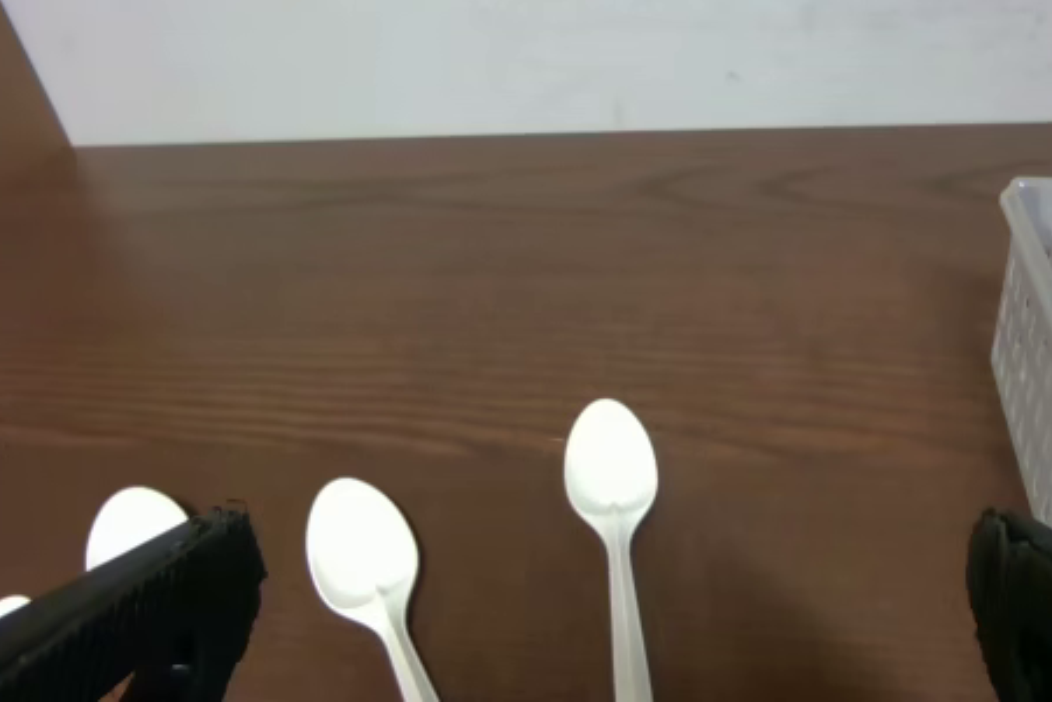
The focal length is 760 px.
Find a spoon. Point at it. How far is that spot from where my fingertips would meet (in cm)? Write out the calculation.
Where the fingertips would meet: at (598, 552), depth ~ 9.5 cm
Spoon: at (358, 537), depth ~ 29.0 cm
Ahead = object depth - fingertip depth = 29.0 - 9.5 = 19.5 cm
Right of the fingertips ~ -9.4 cm
Down from the fingertips ~ 6.4 cm
Distance = sqrt(ahead**2 + right**2 + down**2) = sqrt(19.5**2 + (-9.4)**2 + 6.4**2) = 22.6 cm
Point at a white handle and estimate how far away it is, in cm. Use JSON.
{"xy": [628, 644], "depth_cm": 25.6}
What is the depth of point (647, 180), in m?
0.545
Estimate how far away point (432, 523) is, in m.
0.306
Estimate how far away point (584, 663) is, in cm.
25.4
